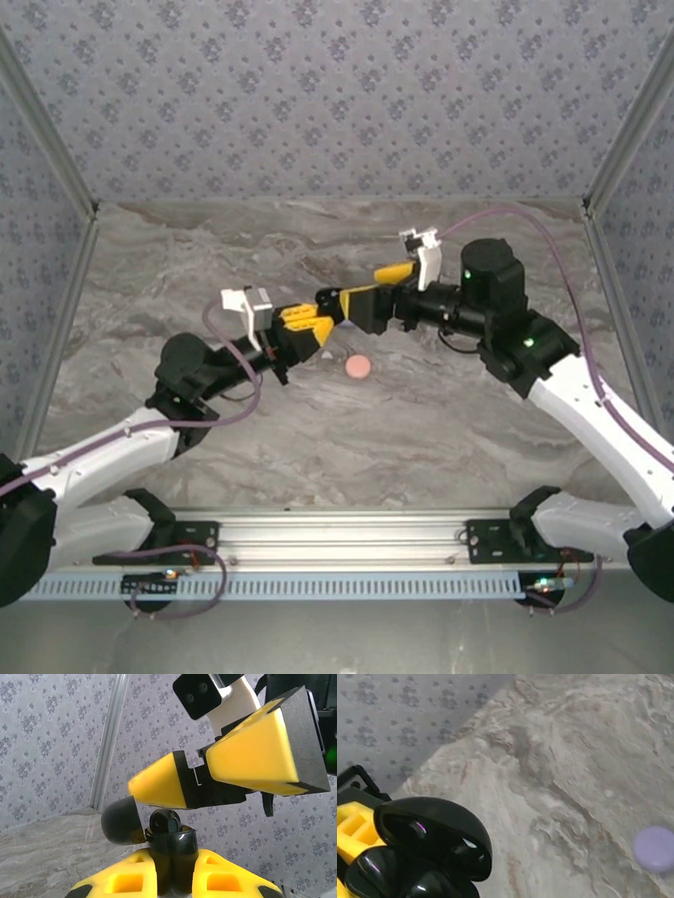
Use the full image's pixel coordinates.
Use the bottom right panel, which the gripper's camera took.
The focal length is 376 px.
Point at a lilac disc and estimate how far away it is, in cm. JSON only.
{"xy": [659, 848], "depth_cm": 38.8}
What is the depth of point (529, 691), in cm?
72.0
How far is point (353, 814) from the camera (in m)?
0.17
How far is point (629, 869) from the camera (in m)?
0.41
